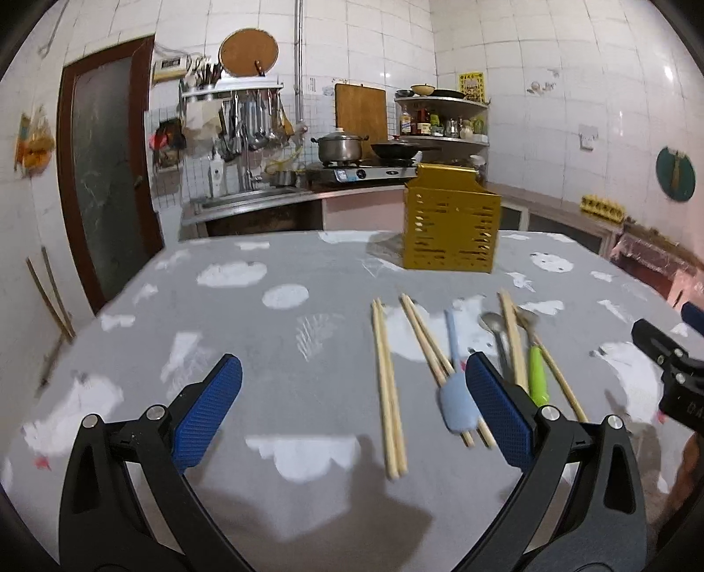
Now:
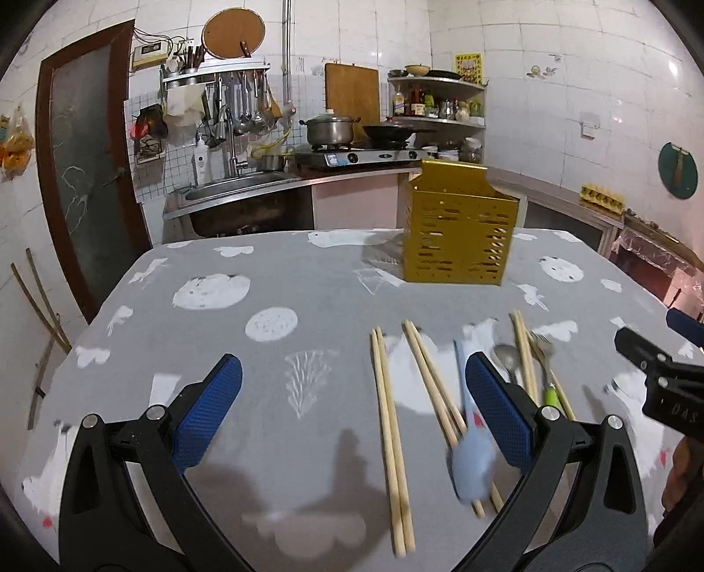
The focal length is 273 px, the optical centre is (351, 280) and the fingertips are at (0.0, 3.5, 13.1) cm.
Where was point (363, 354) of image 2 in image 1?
[365, 318]
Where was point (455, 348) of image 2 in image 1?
[445, 316]
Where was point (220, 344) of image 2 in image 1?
[239, 312]
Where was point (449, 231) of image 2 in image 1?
[440, 222]
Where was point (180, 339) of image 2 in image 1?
[202, 307]
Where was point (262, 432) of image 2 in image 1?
[271, 371]
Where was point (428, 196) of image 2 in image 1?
[420, 192]
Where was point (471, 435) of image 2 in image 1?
[459, 378]
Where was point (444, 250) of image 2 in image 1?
[437, 239]
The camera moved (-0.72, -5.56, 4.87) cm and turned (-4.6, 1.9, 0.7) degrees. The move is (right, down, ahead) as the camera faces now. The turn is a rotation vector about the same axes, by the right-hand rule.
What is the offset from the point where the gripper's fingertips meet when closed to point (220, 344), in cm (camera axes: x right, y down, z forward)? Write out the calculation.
In image 1: (239, 312)
Lens distortion: too large to triangulate
Depth by eye ≈ 26.7 cm
Right of the camera ≈ -14.3 cm
Down from the camera ≈ 6.9 cm
Offset = (right, down, depth) - fingertips = (-14.3, 6.9, 26.7) - (0.0, 3.5, 13.1) = (-14.3, 3.4, 13.6) cm
Between the fingers? no
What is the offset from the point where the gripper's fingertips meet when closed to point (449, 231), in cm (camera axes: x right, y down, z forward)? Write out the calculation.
In image 1: (440, 222)
Lens distortion: small
With the camera's turn undone = (440, 222) rotated by (4.6, -1.9, -0.7) degrees = (431, 198)
Shift in y = 198 - 231 = -33 px
Pixels from centre = 198 - 280 = -82 px
Depth = (focal length × move down - pixels from centre × move ahead) / shift = (273 × (-5.56) - (-82) × 4.87) / (-33) = (-1517.88 - (-399.34)) / (-33) = -1118.54 / (-33) = 33.9 cm
Right of the camera ≈ 12.9 cm
Down from the camera ≈ -6.5 cm
Offset = (right, down, depth) - fingertips = (12.9, -6.5, 33.9) - (0.0, 3.5, 13.1) = (12.9, -10.0, 20.8) cm
Between the fingers? no
